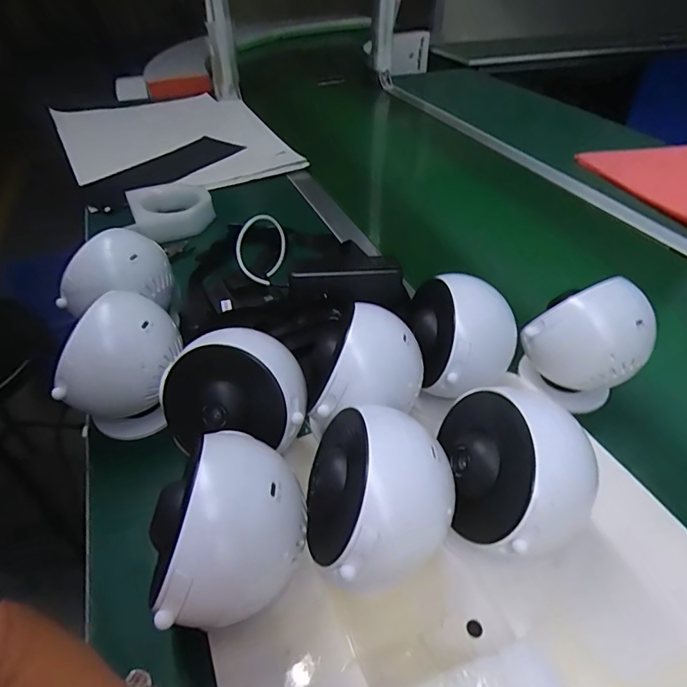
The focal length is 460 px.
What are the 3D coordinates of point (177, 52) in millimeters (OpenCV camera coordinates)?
(-554, -970, 1528)

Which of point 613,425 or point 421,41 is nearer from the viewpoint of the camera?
point 613,425

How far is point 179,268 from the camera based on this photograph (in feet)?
2.025

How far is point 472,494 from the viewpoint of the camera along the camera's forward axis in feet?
0.958

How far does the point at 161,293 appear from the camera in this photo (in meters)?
0.464

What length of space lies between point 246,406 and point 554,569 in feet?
0.807

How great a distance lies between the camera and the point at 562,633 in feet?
0.974

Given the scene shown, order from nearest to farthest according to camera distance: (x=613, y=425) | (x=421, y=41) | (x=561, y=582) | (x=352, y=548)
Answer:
(x=352, y=548)
(x=561, y=582)
(x=613, y=425)
(x=421, y=41)

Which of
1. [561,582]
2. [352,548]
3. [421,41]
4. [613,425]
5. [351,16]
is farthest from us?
[351,16]

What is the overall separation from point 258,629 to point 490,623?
152 millimetres

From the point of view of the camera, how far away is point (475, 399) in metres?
0.319

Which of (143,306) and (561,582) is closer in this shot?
(561,582)

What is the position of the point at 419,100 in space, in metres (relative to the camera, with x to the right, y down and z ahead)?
(0.249, -0.796, 1.500)

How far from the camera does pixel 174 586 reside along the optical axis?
9.54 inches

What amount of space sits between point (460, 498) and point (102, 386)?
28.2 cm

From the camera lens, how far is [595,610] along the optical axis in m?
0.306

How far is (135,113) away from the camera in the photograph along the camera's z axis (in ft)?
4.085

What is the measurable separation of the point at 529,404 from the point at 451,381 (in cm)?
8.9

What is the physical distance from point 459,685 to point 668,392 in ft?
3.673

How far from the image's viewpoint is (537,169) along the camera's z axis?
90.6 centimetres

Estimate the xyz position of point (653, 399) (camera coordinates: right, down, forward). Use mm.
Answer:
(764, 139, 1128)

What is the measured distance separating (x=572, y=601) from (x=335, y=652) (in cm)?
16.2

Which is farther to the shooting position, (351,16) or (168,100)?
(351,16)
